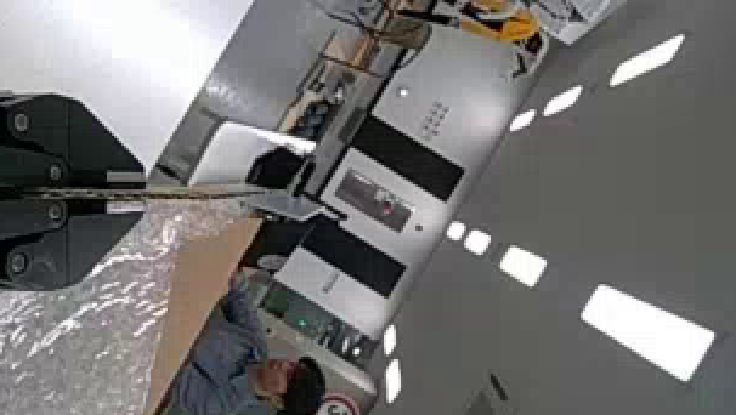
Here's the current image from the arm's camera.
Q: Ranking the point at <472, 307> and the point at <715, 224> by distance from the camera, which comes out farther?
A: The point at <472, 307>.
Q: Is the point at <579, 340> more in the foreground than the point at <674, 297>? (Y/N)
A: N.
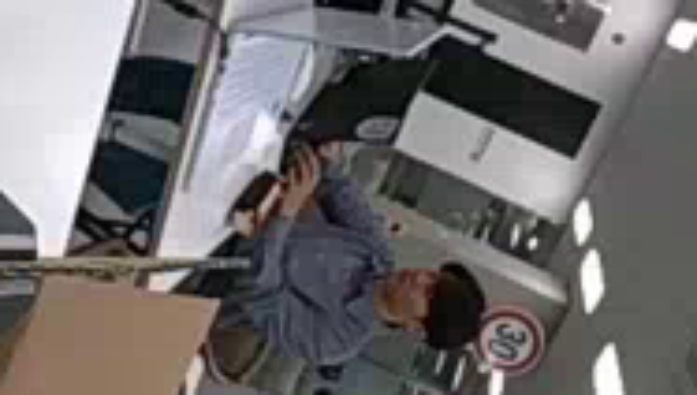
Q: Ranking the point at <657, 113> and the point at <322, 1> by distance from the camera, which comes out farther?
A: The point at <657, 113>.
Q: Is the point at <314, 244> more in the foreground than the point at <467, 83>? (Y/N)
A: Y.
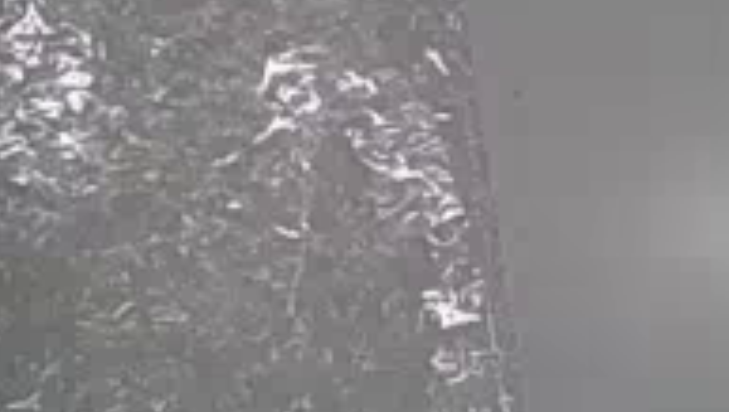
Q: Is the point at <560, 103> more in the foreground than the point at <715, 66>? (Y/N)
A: Y.
